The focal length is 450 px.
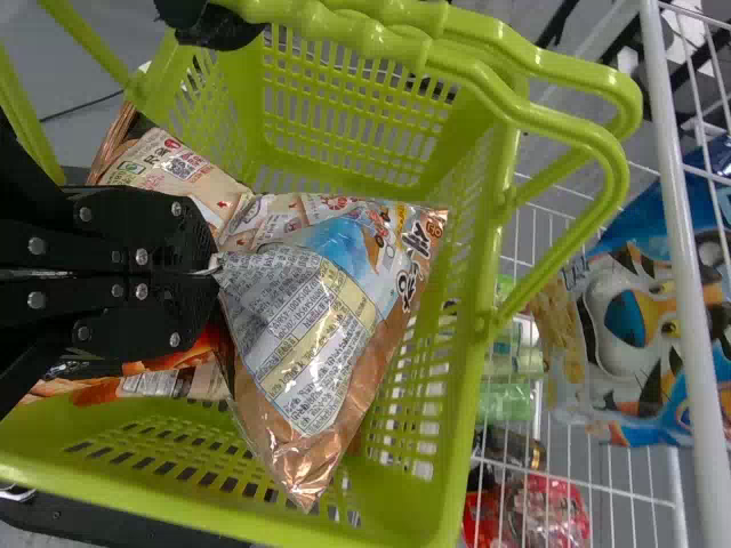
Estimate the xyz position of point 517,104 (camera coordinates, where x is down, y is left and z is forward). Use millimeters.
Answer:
(-56, -49, 150)

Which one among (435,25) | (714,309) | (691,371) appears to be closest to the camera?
(435,25)

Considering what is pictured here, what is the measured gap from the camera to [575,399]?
44.5 cm

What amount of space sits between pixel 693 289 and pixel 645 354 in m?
0.193

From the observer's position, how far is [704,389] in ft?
0.669

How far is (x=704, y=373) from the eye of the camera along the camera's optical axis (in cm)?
20.7

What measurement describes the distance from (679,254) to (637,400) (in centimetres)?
20.8

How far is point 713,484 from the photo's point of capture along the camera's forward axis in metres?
0.189

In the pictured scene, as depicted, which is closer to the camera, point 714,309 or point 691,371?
point 691,371

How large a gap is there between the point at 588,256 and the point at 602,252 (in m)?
0.019

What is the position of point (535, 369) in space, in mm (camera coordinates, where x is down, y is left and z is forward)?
(165, -276, 754)

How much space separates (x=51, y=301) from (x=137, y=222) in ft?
0.123

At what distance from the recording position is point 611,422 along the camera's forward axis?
1.435ft

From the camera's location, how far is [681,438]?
376 mm

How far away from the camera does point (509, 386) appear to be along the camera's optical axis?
0.731 m

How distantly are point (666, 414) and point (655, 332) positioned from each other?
69 mm

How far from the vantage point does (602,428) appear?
0.461 meters

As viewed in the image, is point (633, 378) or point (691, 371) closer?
point (691, 371)

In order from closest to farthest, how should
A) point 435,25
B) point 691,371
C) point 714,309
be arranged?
point 435,25
point 691,371
point 714,309

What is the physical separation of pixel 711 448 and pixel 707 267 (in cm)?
23.6

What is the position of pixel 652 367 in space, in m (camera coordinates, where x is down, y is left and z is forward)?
(0.083, -0.243, 0.385)

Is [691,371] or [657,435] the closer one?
[691,371]

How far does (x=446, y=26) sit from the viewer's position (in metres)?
0.146
